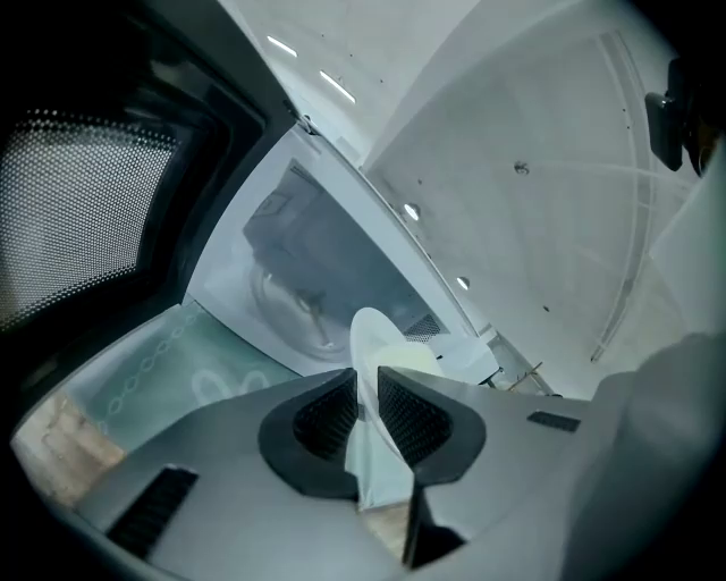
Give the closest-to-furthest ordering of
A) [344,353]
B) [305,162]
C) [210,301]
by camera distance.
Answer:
[305,162]
[210,301]
[344,353]

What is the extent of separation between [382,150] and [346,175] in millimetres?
3442

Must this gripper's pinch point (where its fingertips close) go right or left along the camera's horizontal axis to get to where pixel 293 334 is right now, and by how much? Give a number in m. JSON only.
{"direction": "left", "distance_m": 0.111}

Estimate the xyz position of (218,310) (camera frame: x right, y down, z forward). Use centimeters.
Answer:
(-18.1, 3.0, 17.3)

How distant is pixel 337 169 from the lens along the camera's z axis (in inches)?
4.79

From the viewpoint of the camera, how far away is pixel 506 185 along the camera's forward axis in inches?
79.88

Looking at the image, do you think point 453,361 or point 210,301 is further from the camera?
point 453,361

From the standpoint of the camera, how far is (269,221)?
0.283 meters

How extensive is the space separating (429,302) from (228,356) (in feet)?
0.844

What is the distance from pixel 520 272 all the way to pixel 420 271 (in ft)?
14.232

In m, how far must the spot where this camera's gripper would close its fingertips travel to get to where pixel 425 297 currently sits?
0.104

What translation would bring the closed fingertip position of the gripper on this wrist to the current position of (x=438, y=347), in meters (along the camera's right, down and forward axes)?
(0.100, 0.039, 0.125)

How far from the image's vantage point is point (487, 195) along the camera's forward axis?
2486 mm

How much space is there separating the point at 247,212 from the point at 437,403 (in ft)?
0.660

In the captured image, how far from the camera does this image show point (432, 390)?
7.0 centimetres

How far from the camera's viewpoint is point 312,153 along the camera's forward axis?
0.114 m

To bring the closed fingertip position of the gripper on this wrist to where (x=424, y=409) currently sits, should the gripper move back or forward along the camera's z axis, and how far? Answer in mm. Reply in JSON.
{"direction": "back", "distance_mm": 43}

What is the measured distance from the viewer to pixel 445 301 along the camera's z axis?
190mm

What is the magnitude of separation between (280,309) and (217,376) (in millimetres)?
128

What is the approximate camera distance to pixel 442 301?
0.622 feet

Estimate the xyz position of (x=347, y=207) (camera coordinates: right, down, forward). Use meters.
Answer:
(-0.015, -0.067, 0.137)

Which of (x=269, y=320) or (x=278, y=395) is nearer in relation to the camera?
(x=278, y=395)

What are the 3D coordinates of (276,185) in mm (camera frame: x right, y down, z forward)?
(-80, -90, 131)

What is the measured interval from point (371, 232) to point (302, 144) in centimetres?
9.4

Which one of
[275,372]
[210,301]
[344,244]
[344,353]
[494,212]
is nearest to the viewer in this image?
[210,301]

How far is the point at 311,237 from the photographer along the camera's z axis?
15.42 inches

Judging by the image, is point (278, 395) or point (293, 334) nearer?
point (278, 395)
